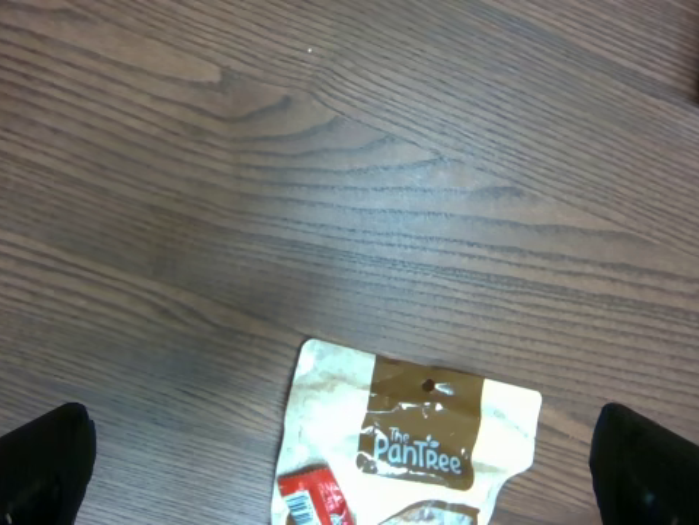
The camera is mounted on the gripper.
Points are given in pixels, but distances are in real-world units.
Distance, the point at (356, 159) to the point at (79, 378)?
About 7.8 inches.

Give me the range from the camera to the point at (79, 378).
About 10.2 inches.

Please determine how far apart the point at (210, 460) and the point at (241, 127) are.
About 7.5 inches.

how about the point at (241, 127), is it farther than 5 inches from the camera
Yes.

Let me know the depth of the point at (622, 375).
About 12.1 inches.

the depth at the point at (689, 50)?
About 11.5 inches.

Estimate depth: the point at (356, 159).
About 10.6 inches.

